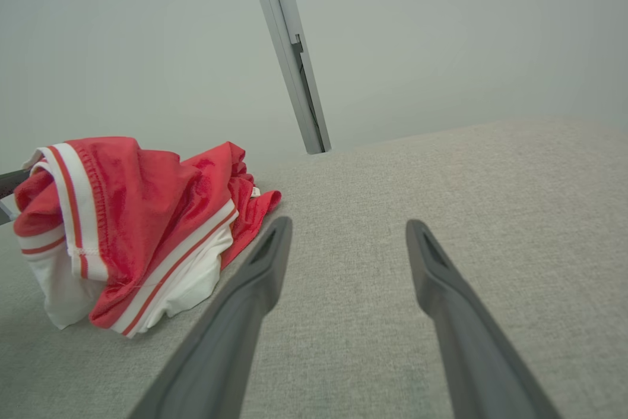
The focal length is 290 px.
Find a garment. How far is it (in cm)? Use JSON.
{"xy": [134, 226], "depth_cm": 18.5}
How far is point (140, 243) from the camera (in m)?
0.185
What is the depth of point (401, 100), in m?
0.646
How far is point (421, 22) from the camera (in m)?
0.559
